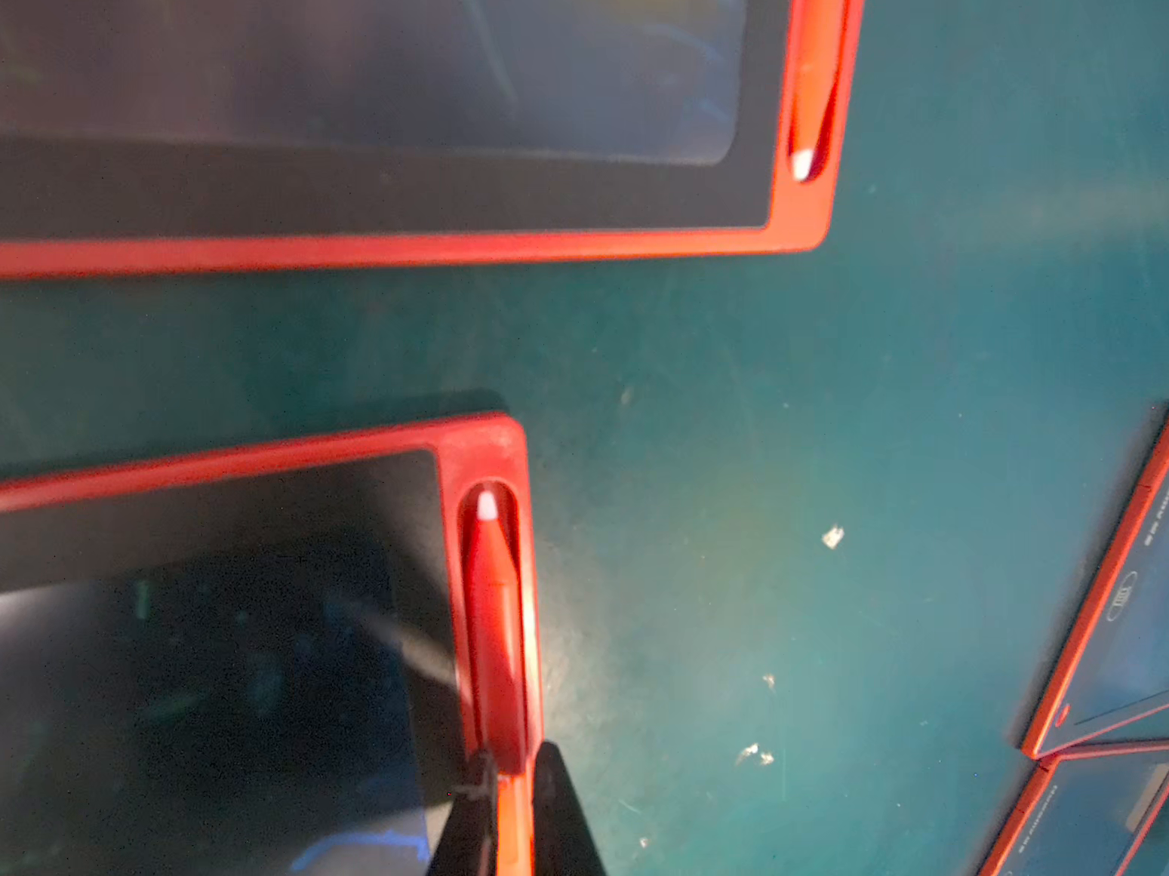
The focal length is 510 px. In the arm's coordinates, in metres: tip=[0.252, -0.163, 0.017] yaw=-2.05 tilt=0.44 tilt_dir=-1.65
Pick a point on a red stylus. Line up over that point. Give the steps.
Red stylus: at (492, 619)
Going straight down, the gripper lands at: (515, 757)
Offset right in the image: about -0.005 m
Offset up in the image: about 0.030 m
Image right, in the arm's axes = (cos(yaw), sin(yaw)) = (cos(-2.05), sin(-2.05)) = (-0.461, -0.887)
Image up, in the arm's axes = (-sin(yaw), cos(yaw)) = (0.887, -0.461)
Move = offset right * image right + offset up * image up = -0.005 * (-0.461, -0.887) + 0.030 * (0.887, -0.461) = (0.029, -0.009) m
Target = tip + move = (0.252, -0.163) + (0.029, -0.009) = (0.281, -0.172) m
Distance to move = sqrt(0.029^2 + (-0.009)^2) = 0.030 m
Already lined up (within 0.02 m)? 0.030 >= 0.02, so no
